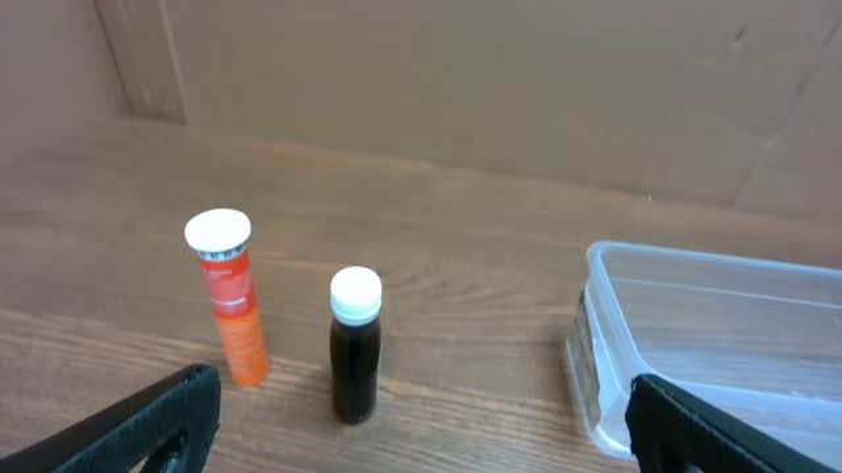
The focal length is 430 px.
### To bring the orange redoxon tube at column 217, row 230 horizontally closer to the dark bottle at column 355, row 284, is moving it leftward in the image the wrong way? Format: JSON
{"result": "yes"}

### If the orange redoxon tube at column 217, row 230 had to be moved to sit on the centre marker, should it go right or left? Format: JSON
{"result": "right"}

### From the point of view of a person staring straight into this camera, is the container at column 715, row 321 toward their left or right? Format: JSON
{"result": "left"}

